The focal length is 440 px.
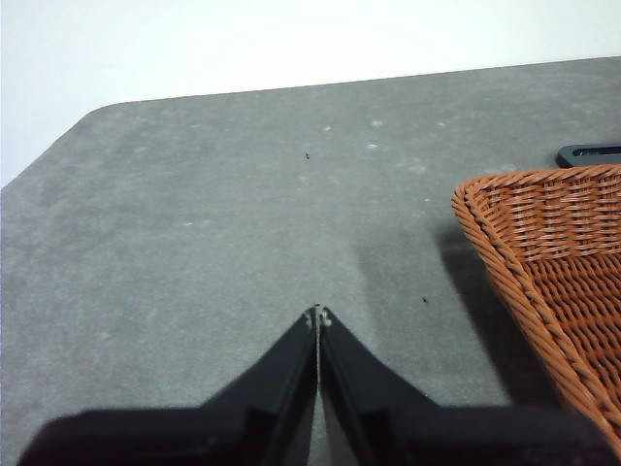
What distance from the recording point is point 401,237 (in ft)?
1.185

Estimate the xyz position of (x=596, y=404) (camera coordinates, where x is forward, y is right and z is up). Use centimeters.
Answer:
(16.2, 10.2, -6.3)

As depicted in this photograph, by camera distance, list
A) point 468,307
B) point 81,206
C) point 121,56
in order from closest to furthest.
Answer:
point 468,307
point 81,206
point 121,56

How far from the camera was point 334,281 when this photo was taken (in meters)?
0.322

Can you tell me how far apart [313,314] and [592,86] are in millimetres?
673

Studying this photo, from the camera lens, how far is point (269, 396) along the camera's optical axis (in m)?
0.082

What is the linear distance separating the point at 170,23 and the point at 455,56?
0.457 m

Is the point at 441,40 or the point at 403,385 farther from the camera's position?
the point at 441,40

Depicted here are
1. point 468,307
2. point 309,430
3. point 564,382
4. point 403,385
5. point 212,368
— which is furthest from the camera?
point 468,307

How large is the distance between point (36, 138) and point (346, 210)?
0.608 meters

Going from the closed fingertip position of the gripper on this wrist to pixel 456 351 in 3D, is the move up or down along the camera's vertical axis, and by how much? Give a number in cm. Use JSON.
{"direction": "down", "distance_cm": 4.3}

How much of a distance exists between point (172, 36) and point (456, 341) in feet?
2.057

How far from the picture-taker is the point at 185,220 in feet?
1.336

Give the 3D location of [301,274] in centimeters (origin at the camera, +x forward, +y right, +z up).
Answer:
(33.1, -1.3, -3.1)

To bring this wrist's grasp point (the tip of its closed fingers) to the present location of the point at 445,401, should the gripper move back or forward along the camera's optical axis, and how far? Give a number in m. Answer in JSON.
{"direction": "forward", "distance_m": 0.102}

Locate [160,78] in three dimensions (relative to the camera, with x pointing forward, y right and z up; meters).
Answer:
(0.705, -0.250, 0.248)

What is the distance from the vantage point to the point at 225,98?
710 millimetres

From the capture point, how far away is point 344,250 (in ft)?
1.154

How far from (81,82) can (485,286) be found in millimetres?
683

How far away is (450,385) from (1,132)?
31.43 inches

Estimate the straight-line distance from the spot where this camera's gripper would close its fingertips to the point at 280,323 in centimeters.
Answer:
16.4

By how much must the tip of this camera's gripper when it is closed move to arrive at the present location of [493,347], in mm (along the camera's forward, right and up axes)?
(130, 104, -40)

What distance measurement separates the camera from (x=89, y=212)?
1.420 feet

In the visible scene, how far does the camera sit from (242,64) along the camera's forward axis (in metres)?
0.705

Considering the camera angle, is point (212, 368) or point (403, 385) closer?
point (403, 385)

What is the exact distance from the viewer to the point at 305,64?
28.17 inches

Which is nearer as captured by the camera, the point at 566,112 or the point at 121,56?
the point at 566,112
